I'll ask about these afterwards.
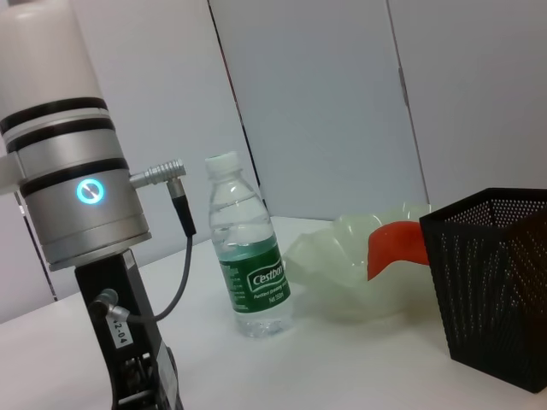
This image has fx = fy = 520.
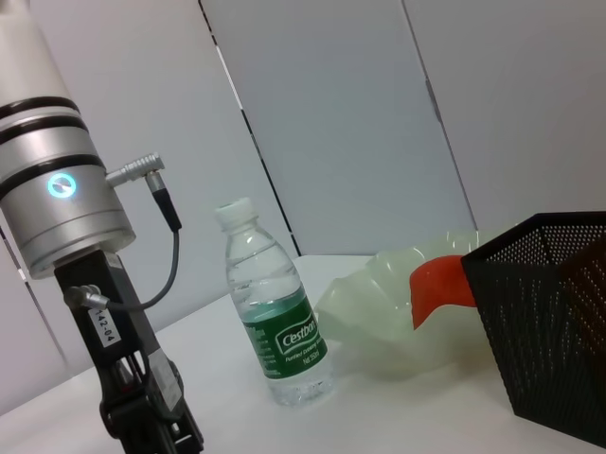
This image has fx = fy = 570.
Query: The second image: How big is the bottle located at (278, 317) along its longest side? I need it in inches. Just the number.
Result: 6.9
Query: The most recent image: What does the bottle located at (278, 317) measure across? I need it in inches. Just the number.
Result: 2.3
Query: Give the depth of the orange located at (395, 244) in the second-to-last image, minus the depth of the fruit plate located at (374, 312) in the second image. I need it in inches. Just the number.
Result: -3.6
